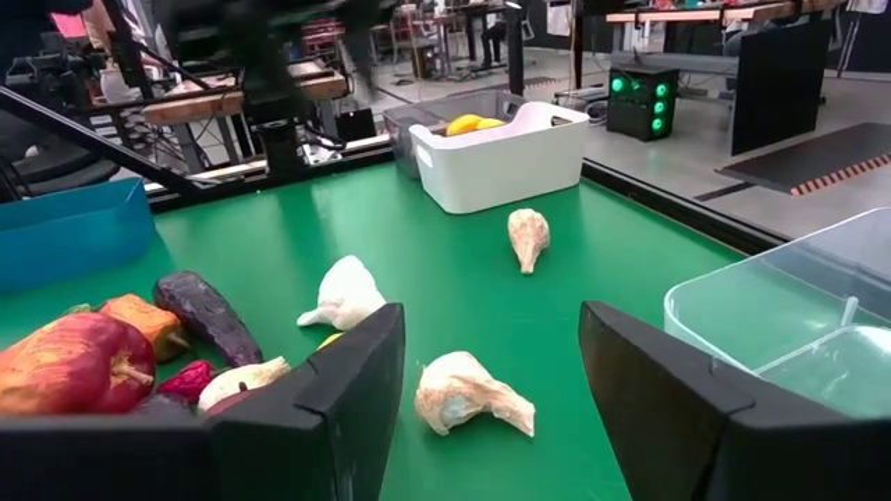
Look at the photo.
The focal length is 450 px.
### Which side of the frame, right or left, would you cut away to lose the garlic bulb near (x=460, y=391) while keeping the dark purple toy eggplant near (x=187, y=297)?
Right.

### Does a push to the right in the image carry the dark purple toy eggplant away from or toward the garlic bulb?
Toward.

